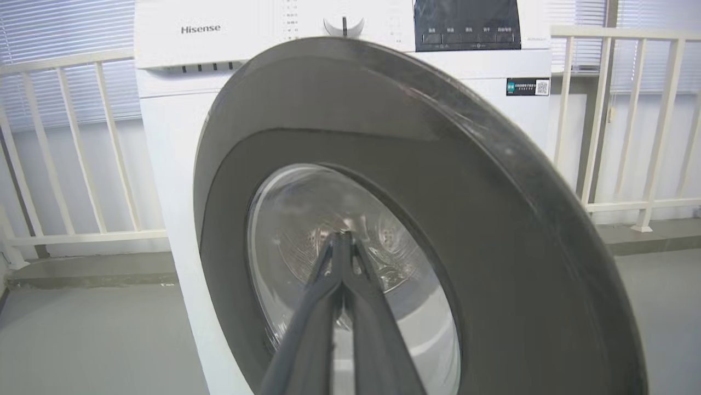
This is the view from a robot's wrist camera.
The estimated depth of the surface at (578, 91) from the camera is 116.4 cm.
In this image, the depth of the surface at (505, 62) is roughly 38.6 cm.
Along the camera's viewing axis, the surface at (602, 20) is 101.4 cm out.
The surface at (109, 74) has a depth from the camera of 94.2 cm.
